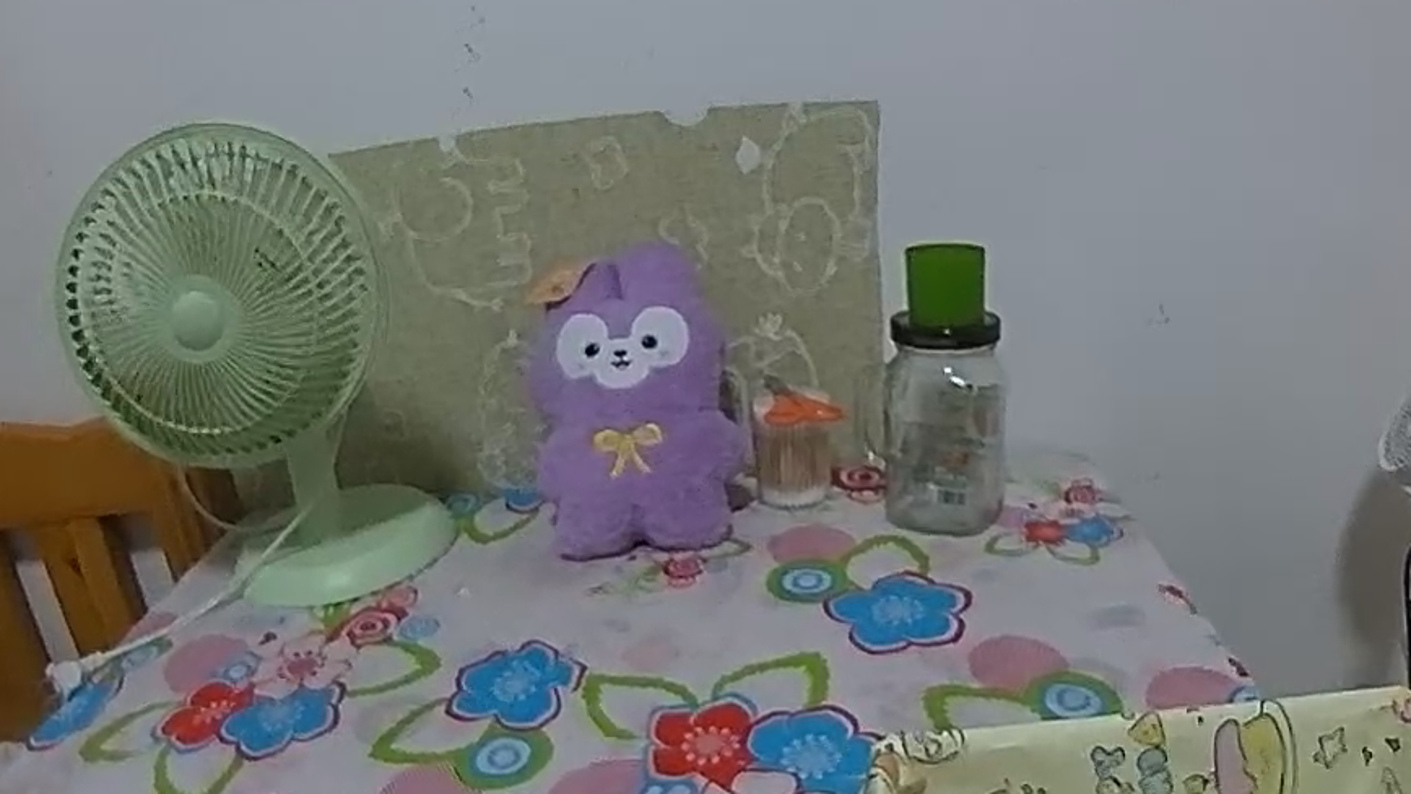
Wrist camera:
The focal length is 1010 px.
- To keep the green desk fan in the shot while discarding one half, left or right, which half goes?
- right
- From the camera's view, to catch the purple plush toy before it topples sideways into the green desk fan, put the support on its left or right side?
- left
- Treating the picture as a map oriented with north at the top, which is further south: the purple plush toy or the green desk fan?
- the purple plush toy
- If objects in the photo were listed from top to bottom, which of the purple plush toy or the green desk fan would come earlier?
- the green desk fan
